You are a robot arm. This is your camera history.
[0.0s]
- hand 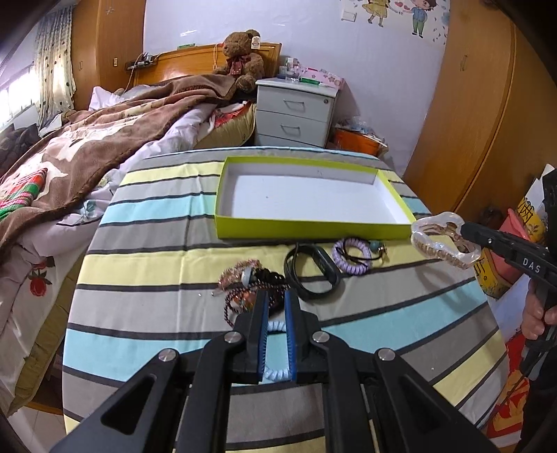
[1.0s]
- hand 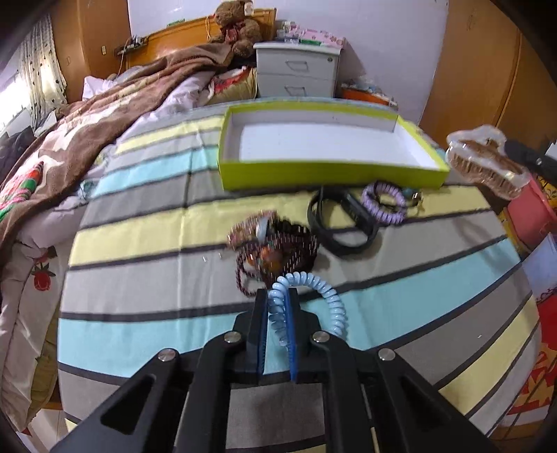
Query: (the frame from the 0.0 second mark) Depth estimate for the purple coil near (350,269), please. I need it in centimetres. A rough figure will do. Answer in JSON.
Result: {"answer_cm": 23}
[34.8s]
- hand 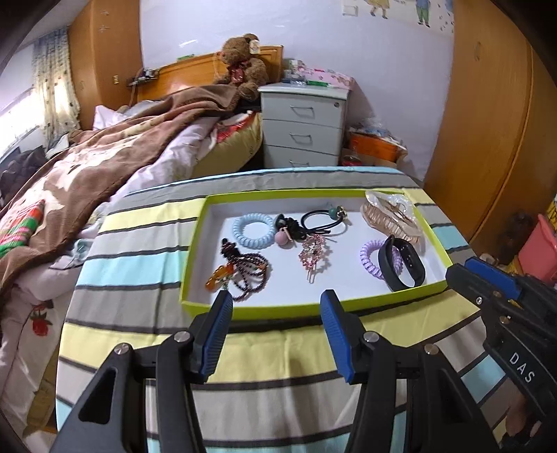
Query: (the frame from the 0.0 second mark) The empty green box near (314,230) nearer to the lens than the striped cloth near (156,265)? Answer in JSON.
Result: {"answer": false}
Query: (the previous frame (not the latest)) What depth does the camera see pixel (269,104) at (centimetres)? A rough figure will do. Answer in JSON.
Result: {"answer_cm": 26}
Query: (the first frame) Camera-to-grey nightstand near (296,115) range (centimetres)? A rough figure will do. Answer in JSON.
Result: {"answer_cm": 93}
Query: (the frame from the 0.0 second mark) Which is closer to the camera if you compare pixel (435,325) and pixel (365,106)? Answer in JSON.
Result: {"answer": "pixel (435,325)"}
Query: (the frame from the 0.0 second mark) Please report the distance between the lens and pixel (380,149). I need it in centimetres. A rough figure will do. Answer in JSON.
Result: {"answer_cm": 112}
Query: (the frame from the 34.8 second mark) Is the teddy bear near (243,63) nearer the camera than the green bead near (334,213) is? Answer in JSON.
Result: {"answer": false}
